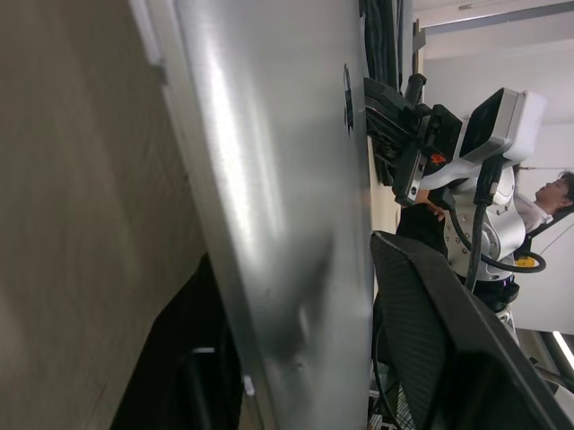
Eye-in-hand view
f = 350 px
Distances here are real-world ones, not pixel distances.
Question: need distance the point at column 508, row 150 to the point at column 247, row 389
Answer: 234mm.

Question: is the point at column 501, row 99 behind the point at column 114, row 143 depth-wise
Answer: Yep.

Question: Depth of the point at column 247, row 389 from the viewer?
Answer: 65mm.

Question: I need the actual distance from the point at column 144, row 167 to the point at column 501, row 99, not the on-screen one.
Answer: 227mm.

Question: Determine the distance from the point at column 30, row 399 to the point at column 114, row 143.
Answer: 53mm.

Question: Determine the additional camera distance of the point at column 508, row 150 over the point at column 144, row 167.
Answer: 144mm.

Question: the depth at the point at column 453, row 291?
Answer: 65mm.

